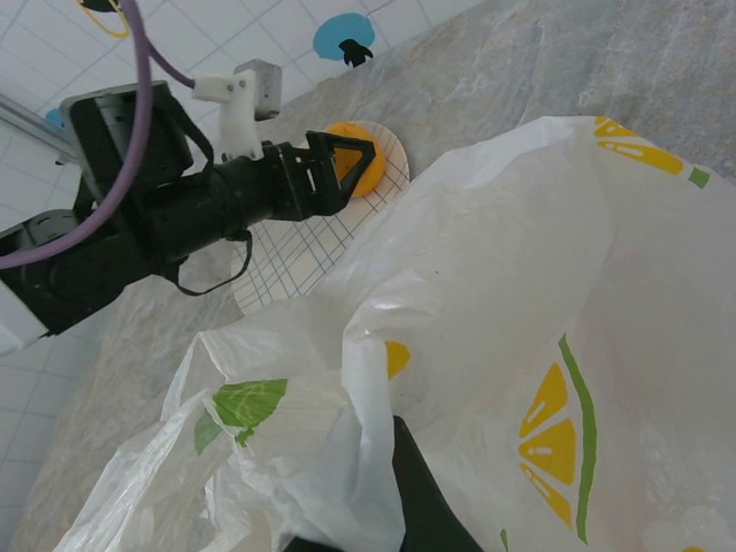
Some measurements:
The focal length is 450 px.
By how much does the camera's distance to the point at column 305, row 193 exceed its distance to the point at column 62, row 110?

3.7 in

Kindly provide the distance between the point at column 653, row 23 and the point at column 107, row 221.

17.1 in

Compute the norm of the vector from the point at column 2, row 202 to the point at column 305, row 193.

26.4 in

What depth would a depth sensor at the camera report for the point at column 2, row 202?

29.1 in

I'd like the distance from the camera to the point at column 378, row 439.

3.2 in

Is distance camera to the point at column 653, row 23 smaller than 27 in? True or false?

true

